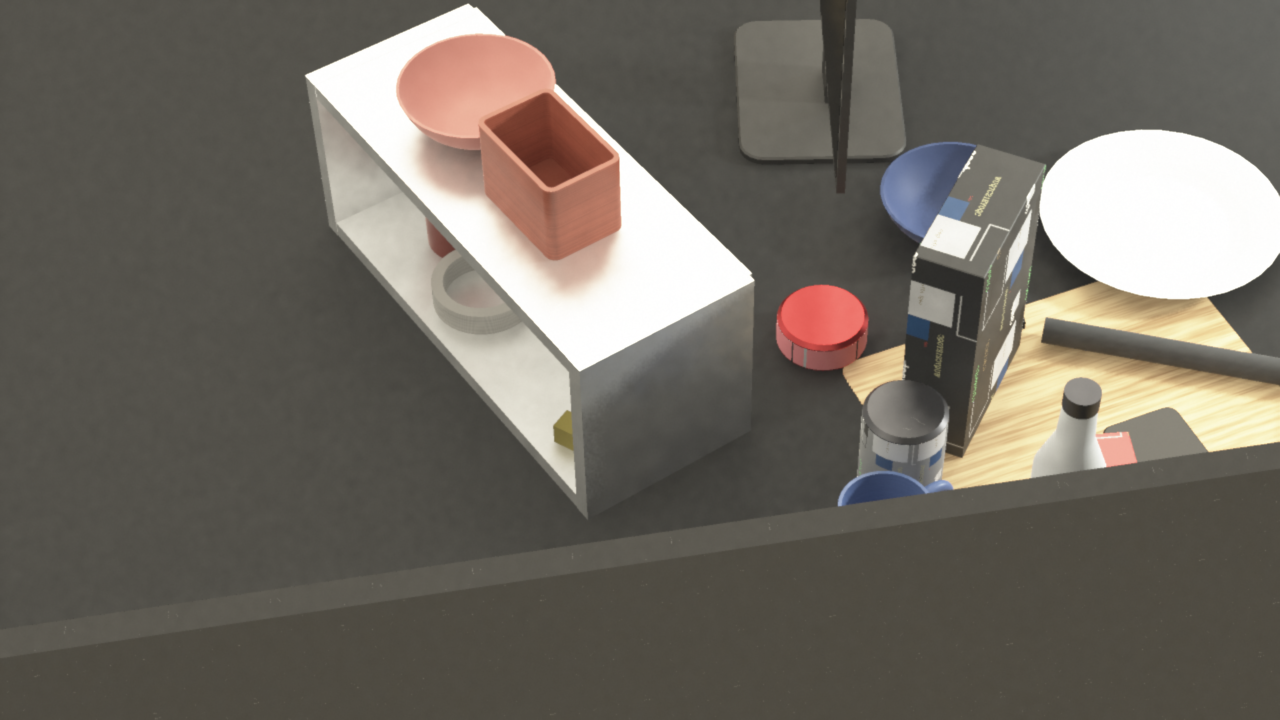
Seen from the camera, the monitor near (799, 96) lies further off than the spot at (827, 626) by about 103 cm.
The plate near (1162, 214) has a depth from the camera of 234 cm.
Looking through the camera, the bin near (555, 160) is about 212 cm away.
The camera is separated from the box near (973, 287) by 198 cm.
